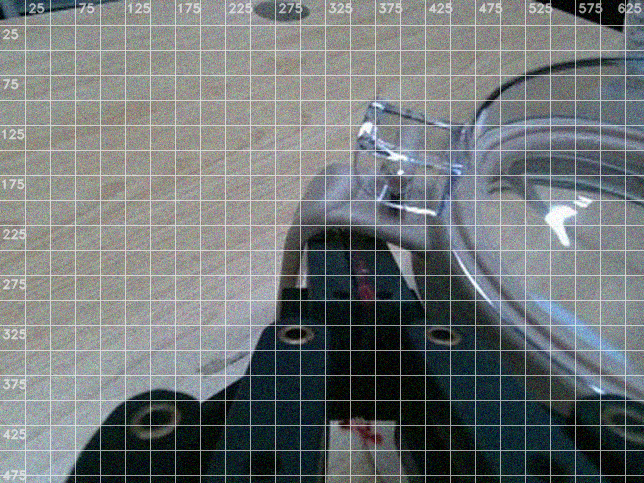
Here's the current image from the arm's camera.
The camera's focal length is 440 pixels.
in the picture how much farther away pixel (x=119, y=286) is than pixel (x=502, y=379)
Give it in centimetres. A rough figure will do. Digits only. 11
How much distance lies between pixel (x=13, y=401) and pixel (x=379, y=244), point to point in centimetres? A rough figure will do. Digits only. 13
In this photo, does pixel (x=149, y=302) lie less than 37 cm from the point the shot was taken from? Yep.
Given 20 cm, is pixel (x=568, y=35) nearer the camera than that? Nope.
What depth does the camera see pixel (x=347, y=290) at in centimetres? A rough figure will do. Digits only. 9
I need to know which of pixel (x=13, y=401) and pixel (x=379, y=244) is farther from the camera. pixel (x=13, y=401)
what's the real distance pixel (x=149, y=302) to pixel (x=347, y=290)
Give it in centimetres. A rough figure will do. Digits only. 11
